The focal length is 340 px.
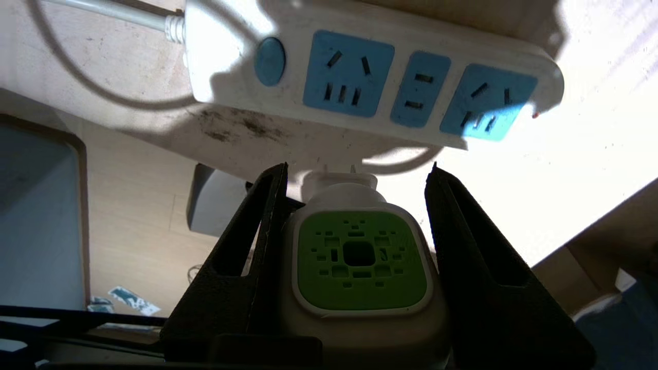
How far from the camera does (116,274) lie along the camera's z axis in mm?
1516

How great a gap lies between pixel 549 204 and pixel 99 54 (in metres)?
0.286

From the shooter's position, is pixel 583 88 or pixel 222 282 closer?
pixel 222 282

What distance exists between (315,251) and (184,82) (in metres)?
0.137

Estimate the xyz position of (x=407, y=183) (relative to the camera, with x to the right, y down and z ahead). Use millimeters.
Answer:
(51, -5, 220)

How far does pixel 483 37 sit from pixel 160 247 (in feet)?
5.026

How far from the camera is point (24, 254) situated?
1015 millimetres

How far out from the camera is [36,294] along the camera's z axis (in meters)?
1.158

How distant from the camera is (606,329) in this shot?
965 mm

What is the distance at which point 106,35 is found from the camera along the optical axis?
16.4 centimetres

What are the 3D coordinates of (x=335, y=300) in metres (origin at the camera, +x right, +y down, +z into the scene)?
(0.002, 0.026, 0.081)

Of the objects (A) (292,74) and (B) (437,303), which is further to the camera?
(A) (292,74)

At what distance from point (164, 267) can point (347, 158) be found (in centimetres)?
153.1

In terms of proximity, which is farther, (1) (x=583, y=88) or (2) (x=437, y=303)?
(1) (x=583, y=88)

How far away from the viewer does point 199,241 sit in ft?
4.613

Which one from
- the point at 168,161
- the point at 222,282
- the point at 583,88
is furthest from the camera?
the point at 168,161

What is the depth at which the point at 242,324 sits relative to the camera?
0.066 metres

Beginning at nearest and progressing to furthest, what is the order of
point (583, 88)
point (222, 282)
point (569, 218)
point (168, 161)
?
point (222, 282), point (583, 88), point (569, 218), point (168, 161)

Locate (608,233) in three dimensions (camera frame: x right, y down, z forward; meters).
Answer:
(1.017, 0.157, 1.214)

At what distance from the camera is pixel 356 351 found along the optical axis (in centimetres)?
7.4

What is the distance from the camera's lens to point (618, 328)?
0.939 metres

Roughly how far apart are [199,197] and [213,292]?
3.042ft

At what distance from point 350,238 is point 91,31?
0.553 feet
